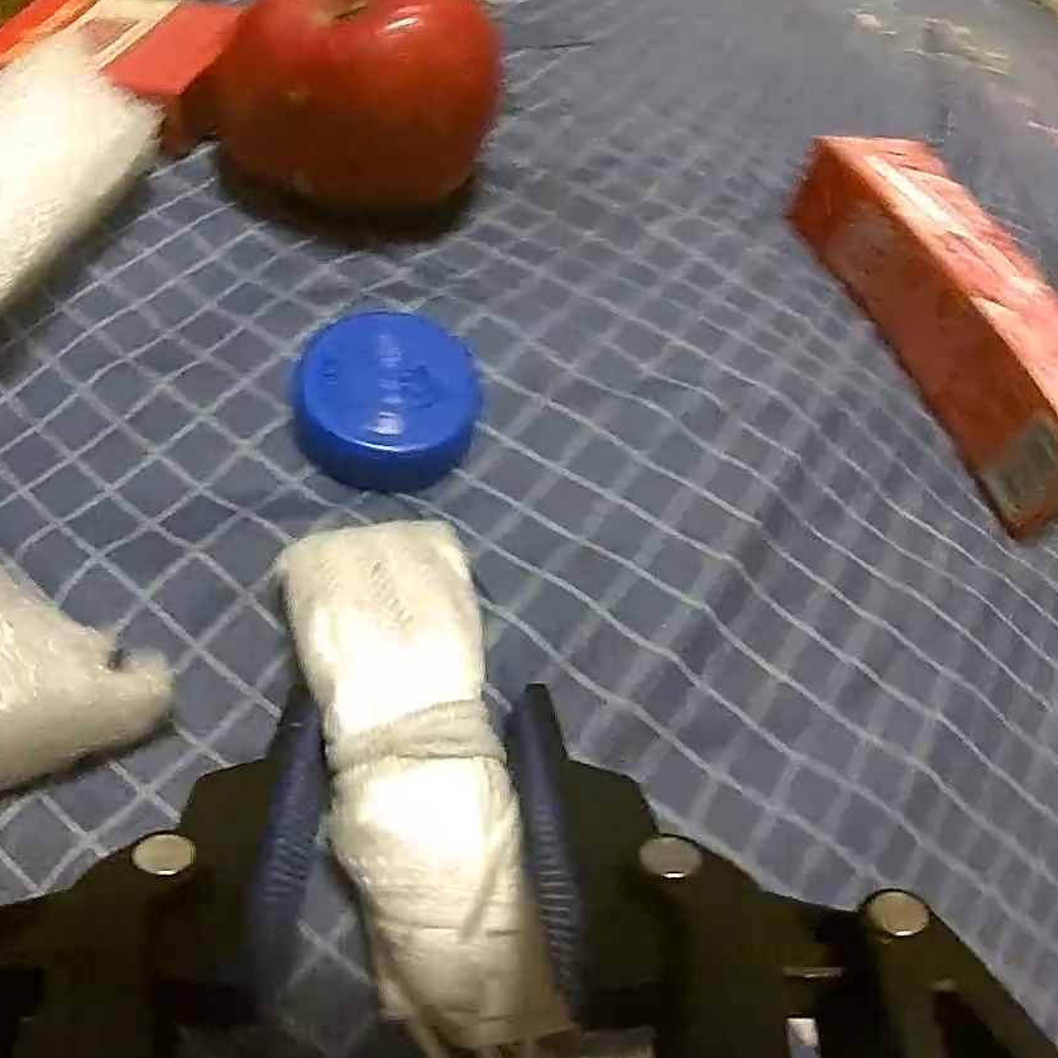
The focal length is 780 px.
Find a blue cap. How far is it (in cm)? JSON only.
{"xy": [388, 400], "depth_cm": 14.8}
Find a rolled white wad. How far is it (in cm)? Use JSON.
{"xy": [420, 738], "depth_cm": 10.6}
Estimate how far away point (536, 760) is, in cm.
10.2
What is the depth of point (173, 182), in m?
0.189
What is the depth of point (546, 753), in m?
0.102
